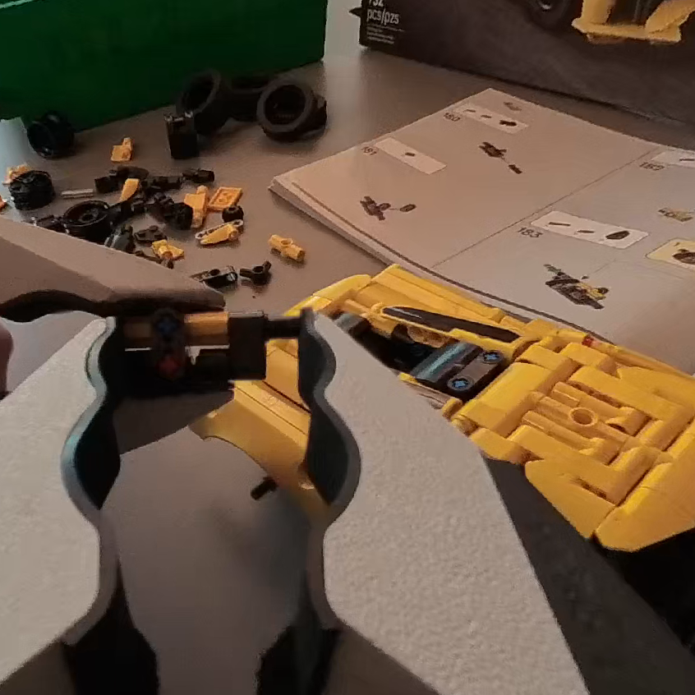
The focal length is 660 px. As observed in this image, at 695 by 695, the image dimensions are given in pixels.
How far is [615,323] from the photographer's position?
30.2 centimetres

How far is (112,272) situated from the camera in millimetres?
139

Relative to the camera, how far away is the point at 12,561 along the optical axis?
7.0cm

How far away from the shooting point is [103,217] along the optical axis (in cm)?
39.2

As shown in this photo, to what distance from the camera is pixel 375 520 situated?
3.32 inches

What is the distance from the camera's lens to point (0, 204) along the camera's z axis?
1.428 ft

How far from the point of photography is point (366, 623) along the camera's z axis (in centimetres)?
7.0

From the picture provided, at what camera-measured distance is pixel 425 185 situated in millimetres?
426

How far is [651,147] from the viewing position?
44.7 cm
